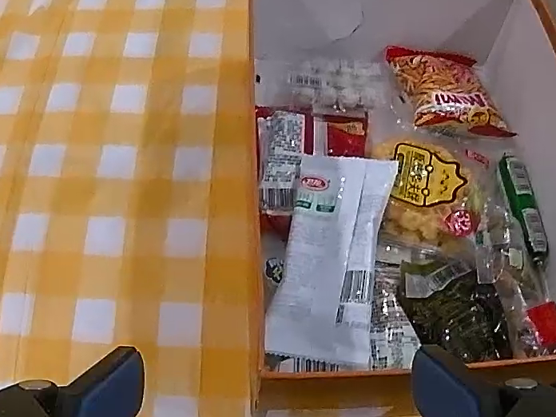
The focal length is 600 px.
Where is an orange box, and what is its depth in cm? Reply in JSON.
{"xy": [312, 1], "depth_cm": 42.4}
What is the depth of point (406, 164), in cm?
40.2
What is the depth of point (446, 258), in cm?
37.9
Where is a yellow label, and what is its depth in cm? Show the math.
Location: (427, 181)
Endpoints: (399, 170), (461, 189)
Size in pixels = √((461 - 399)² + (189 - 170)²) = 65 px
Physical size ≈ 4.5 cm
Distance from the camera = focal length × physical size / size in pixels = 600 × 4.5 / 65 = 41.5 cm
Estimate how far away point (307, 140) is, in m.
0.41
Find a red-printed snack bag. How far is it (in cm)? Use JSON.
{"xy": [445, 94], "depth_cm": 41.9}
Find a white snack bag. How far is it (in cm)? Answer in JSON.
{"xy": [316, 318], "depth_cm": 32.4}
